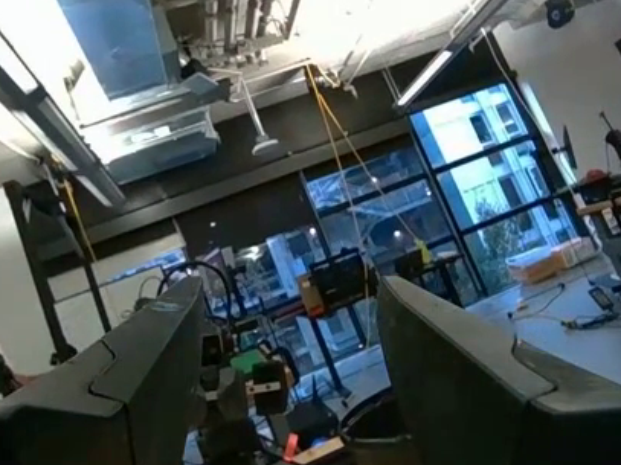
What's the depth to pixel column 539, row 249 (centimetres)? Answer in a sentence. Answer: The distance between the lens and pixel column 539, row 249 is 519.3cm.
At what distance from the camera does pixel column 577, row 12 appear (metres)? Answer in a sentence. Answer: The camera is separated from pixel column 577, row 12 by 5.056m.
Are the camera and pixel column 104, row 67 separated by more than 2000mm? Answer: yes
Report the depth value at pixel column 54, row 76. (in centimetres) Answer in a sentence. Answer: In this image, the depth of pixel column 54, row 76 is roughly 338.5cm.
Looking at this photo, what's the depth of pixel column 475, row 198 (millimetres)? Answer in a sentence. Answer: Pixel column 475, row 198 has a depth from the camera of 5438mm.
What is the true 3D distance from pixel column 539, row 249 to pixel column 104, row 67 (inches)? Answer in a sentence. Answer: The estimated distance from pixel column 104, row 67 to pixel column 539, row 249 is 171.5in.
